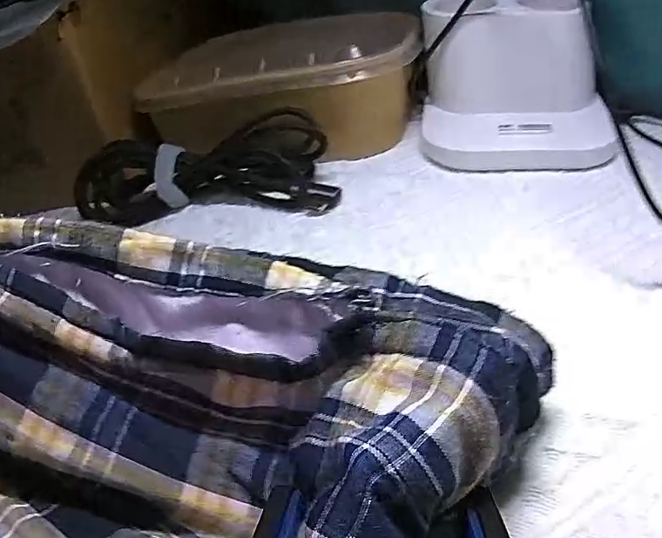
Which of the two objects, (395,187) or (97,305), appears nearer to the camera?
(97,305)

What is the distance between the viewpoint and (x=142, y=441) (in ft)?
0.398

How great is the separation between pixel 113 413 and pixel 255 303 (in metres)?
0.046

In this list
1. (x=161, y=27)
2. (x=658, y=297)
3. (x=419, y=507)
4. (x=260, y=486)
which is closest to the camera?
(x=419, y=507)

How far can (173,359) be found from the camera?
127 millimetres

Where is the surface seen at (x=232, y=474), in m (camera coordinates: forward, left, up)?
(0.121, 0.025, -0.048)

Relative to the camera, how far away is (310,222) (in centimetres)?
24.4

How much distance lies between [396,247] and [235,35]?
0.750 ft

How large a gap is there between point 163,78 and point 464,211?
0.203 metres

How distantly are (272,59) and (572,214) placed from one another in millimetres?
177

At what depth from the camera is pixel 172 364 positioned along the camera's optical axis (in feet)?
0.416

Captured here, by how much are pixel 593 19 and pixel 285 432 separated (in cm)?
26.6

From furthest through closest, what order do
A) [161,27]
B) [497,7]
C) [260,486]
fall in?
[161,27] > [497,7] > [260,486]

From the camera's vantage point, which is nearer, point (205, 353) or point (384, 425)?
point (384, 425)

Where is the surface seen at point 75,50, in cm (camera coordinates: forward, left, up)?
(25.7, 14.1, 12.6)

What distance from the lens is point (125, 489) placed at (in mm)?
116

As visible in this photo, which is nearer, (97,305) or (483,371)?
(483,371)

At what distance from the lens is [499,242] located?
8.11 inches

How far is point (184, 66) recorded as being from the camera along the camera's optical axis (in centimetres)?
31.7

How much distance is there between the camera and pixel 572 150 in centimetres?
23.5

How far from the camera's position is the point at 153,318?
0.130 metres

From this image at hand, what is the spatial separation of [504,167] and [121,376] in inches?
7.70

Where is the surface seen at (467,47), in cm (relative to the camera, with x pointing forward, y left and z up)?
(25.7, -6.7, 11.7)
